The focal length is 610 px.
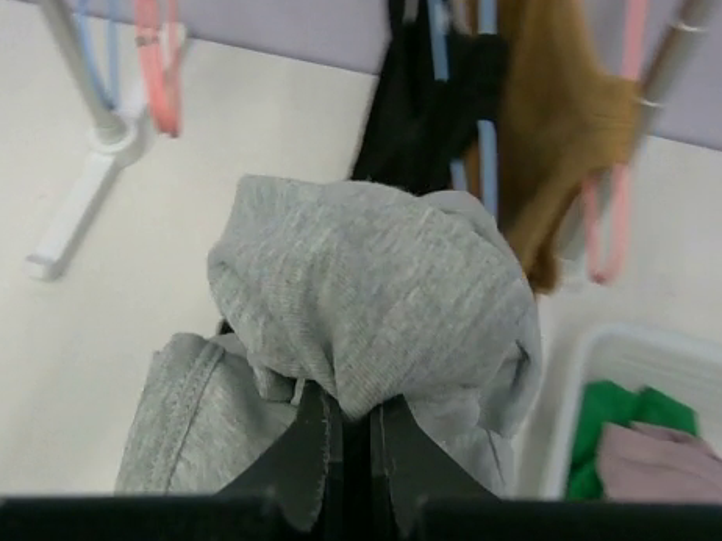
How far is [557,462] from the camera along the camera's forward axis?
456mm

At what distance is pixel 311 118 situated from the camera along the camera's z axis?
75.2cm

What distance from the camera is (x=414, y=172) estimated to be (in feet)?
1.482

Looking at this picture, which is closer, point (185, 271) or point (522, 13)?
point (522, 13)

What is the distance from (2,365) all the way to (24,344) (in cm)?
2.7

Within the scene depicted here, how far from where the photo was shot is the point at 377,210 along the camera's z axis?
0.439 feet

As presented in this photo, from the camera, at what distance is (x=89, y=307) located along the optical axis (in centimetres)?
62.6

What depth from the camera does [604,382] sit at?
541 mm

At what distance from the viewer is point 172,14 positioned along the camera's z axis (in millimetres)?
761

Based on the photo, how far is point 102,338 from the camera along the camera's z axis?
0.610 metres

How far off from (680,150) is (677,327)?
23.8 cm

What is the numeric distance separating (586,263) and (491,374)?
0.546 meters

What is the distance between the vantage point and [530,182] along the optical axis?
1.390 ft

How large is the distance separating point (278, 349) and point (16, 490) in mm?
535

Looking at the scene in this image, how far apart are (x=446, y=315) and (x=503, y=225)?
0.358 meters

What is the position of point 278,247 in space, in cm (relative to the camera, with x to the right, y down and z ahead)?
(-1.7, -0.5, 13.1)

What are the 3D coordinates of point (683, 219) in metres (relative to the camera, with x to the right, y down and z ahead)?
(0.366, -0.057, 0.692)

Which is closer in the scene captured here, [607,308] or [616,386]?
[616,386]

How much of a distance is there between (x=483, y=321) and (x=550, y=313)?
0.522m

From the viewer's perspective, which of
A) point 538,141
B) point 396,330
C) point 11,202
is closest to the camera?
point 396,330

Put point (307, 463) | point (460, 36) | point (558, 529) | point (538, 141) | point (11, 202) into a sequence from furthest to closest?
point (11, 202) > point (538, 141) > point (460, 36) > point (307, 463) > point (558, 529)

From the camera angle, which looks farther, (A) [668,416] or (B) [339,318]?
(A) [668,416]

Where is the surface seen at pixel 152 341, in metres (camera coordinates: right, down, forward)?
(-0.208, 0.071, 0.609)
